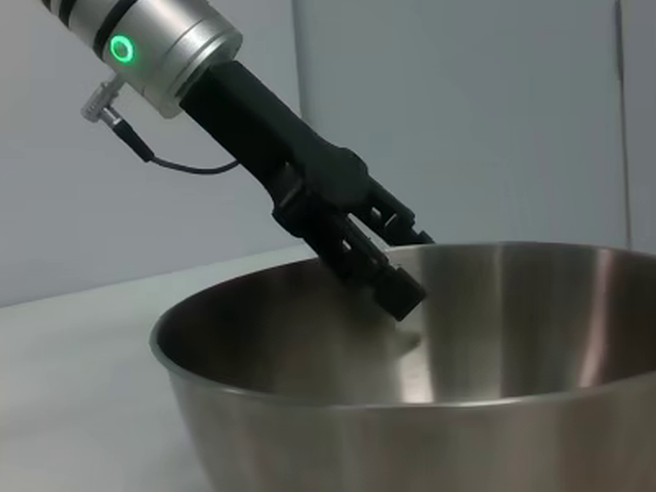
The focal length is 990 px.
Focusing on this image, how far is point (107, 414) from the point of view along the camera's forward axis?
0.566m

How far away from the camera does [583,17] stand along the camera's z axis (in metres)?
0.674

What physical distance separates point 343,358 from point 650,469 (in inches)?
7.25

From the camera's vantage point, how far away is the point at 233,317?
0.437m

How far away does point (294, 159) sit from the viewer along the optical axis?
0.450 metres

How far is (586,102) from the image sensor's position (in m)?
0.686

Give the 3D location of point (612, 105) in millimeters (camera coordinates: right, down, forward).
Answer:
(190, -94, 669)

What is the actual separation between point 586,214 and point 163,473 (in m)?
0.370

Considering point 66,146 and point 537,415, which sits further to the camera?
point 66,146

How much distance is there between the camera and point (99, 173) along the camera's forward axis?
0.869 meters

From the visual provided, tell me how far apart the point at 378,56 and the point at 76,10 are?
1.440ft

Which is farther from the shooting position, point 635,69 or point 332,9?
point 332,9

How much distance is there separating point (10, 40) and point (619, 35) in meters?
0.479

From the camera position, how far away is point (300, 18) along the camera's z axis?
95.5 cm

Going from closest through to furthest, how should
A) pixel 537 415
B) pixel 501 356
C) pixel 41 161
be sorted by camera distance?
pixel 537 415 < pixel 501 356 < pixel 41 161

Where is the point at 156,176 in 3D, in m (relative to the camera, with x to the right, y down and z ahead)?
(-0.156, -0.064, 0.900)

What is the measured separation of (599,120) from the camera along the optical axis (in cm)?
68.1

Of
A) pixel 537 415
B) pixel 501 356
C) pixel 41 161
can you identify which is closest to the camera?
pixel 537 415

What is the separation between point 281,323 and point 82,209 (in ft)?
1.504

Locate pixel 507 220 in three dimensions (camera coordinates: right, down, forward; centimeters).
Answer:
(13.9, -2.0, 77.3)

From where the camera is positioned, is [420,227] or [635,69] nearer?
[635,69]

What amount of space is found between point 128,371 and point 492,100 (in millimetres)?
340

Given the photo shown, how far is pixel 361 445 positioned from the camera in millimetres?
290
